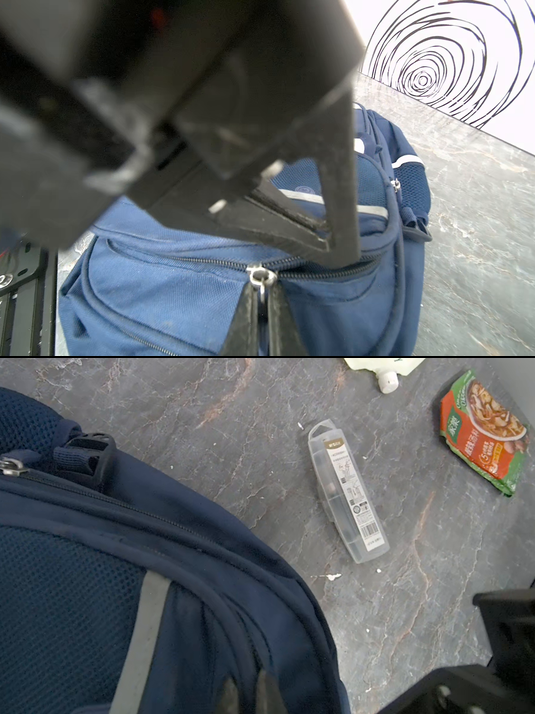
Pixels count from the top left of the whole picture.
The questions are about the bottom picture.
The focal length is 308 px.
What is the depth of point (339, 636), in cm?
29.2
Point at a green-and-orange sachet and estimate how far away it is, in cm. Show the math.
Location: (479, 432)
Opposite edges: (445, 394), (520, 471)
Span in the image = √((520 − 445)² + (471 − 394)²) = 107 px
Real span ≈ 13.6 cm
Depth = focal length × real span / span in the image = 308 × 13.6 / 107 = 39.1 cm
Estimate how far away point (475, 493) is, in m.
0.389
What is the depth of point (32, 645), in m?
0.122
